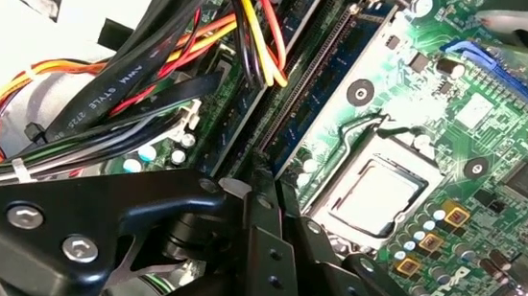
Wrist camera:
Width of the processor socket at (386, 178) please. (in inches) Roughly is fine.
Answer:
About 2in across.
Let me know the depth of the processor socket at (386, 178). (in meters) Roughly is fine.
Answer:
Somewhere near 0.18m.
